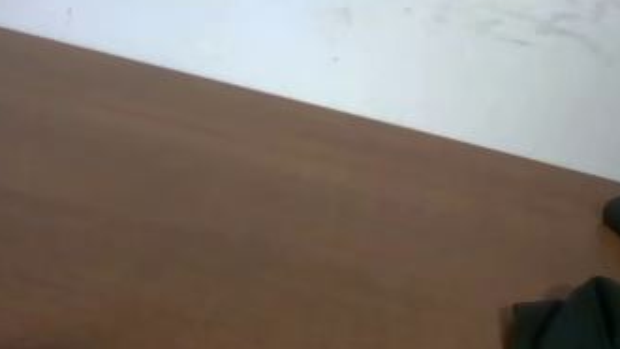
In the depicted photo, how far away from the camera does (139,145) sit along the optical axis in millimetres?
520

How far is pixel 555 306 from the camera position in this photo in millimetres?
377

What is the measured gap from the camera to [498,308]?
15.55 inches

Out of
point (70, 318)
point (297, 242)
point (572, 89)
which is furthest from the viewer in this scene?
point (572, 89)

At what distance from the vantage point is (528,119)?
60.6 cm

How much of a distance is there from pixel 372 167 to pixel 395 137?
0.077 meters

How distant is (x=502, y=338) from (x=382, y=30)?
342 mm

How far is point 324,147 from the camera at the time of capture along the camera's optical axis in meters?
0.567

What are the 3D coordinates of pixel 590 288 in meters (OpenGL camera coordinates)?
(0.186, -0.075, -0.378)

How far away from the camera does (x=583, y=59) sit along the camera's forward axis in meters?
0.570

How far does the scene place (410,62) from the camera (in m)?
0.609

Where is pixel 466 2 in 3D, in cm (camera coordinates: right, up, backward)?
(15.1, 16.5, -57.4)

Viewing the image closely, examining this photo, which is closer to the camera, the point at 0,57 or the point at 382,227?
the point at 382,227

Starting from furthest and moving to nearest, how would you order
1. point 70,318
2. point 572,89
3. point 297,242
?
1. point 572,89
2. point 297,242
3. point 70,318

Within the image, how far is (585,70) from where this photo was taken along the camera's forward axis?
0.573 m

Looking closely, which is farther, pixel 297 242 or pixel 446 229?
pixel 446 229

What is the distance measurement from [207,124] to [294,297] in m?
0.240

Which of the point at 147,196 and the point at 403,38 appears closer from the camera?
the point at 147,196

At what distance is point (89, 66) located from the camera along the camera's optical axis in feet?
2.111

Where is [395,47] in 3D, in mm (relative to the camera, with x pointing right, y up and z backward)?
(87, 126, -606)

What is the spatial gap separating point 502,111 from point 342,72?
169mm

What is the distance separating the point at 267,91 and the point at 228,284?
1.020 ft

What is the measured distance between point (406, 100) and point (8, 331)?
41.7 centimetres
